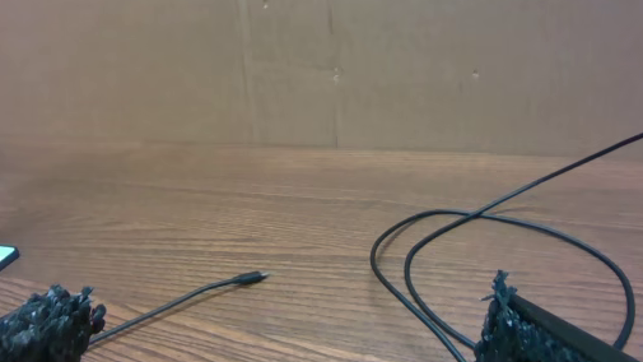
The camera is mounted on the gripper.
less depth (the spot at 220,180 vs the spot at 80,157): spot at 220,180
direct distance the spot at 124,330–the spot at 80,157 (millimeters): 485
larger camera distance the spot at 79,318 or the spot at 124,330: spot at 124,330
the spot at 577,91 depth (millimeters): 541
